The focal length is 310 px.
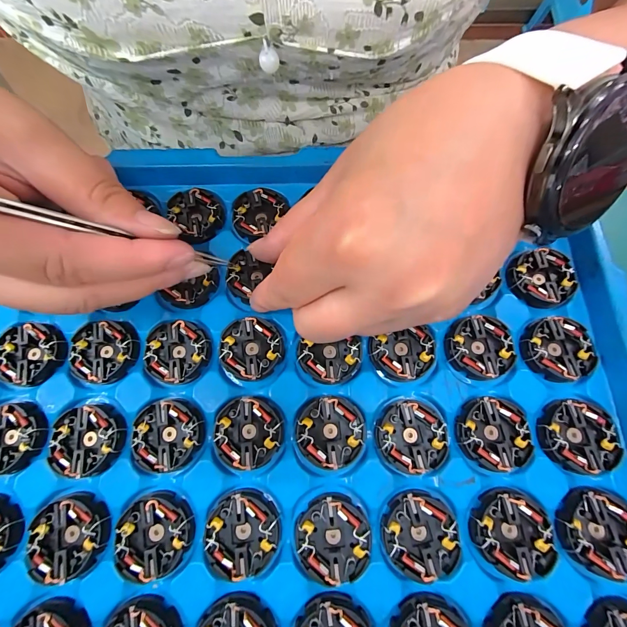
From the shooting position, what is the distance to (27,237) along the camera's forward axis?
0.318ft

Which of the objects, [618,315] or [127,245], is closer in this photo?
[127,245]

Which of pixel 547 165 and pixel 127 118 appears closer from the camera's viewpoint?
pixel 547 165

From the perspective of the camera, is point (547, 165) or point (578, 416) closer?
point (547, 165)

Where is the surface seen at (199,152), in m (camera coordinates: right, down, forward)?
(-0.065, -0.093, 0.178)

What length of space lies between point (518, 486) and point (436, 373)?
5.9 cm

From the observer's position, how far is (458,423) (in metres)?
0.15

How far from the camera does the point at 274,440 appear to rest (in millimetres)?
143

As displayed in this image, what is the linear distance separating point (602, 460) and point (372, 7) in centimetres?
21.2

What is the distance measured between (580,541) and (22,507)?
0.24 meters

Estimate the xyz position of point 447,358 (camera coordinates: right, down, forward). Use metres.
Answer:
(0.067, 0.023, 0.155)

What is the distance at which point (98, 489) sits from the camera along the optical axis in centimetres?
14.0

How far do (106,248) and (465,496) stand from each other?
17.9 cm

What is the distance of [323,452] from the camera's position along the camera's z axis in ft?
0.45

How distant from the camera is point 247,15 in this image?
0.12m

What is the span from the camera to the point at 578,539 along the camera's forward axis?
0.421ft

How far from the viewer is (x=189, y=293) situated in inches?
6.41

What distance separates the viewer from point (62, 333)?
0.527ft

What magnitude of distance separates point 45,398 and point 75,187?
106 mm

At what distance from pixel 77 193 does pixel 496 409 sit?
19.4 centimetres

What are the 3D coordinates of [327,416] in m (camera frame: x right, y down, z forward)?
(0.006, 0.048, 0.144)

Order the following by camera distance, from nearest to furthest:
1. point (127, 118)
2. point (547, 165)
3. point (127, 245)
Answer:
point (547, 165) → point (127, 245) → point (127, 118)

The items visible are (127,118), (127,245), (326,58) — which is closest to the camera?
(127,245)
